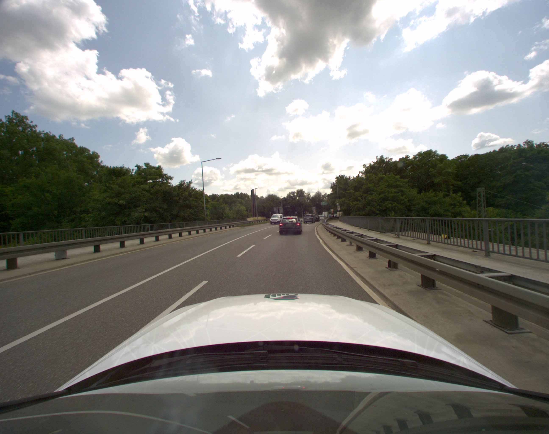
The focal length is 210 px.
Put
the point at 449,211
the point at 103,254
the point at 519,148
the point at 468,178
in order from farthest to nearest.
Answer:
1. the point at 468,178
2. the point at 519,148
3. the point at 449,211
4. the point at 103,254

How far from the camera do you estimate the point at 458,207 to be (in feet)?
124

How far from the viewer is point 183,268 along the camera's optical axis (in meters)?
6.10

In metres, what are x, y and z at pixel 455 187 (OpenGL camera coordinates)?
(43.84, 6.98, -50.87)

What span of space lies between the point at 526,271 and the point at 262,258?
6421 millimetres

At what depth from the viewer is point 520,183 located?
43178 millimetres

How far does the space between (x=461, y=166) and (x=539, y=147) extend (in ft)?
52.2

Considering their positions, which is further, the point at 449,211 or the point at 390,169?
the point at 390,169

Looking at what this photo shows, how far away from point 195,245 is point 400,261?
32.6 ft

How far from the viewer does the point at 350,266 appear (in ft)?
19.3

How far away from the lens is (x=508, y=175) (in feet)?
142

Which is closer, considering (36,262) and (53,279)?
(53,279)

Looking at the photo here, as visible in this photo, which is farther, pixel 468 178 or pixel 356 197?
pixel 468 178

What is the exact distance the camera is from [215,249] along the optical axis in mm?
9560

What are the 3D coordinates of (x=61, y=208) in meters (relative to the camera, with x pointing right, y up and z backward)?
(-31.47, 1.04, -29.88)

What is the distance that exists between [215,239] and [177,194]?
15646mm

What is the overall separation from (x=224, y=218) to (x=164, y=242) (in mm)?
23587

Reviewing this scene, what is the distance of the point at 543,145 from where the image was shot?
159 ft

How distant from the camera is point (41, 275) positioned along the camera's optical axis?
18.6ft

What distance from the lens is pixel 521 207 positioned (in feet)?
135

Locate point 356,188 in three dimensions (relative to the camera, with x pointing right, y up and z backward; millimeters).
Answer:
(17087, 5834, -44953)

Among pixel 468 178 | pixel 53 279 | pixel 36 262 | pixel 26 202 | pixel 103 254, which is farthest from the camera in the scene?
pixel 468 178

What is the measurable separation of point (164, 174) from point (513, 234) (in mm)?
31648
